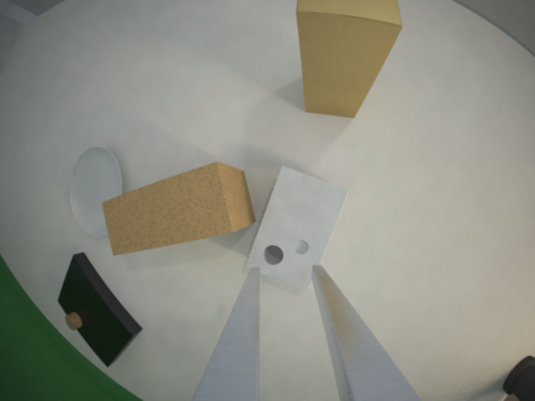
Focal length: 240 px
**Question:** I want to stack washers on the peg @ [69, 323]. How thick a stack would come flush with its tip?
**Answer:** 0.020 m

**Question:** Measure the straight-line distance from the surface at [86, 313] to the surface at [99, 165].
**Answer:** 0.255 m

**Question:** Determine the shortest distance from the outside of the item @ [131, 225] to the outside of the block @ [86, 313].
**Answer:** 0.139 m

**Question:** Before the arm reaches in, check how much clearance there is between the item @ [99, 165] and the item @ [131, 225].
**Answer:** 0.037 m

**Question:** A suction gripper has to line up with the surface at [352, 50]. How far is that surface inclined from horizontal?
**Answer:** 90°

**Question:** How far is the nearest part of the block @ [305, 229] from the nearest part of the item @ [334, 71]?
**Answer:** 0.069 m

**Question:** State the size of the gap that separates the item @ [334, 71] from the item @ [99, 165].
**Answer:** 0.257 m

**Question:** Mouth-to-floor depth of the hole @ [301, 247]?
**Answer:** 0.004 m

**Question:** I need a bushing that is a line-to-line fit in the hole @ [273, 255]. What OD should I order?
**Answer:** 0.021 m

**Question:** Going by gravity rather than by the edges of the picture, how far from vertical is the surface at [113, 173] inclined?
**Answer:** 88°

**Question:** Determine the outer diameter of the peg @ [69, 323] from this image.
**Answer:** 0.031 m

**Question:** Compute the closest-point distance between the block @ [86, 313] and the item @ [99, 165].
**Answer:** 0.043 m

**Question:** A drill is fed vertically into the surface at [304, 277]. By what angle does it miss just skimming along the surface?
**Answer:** 90°

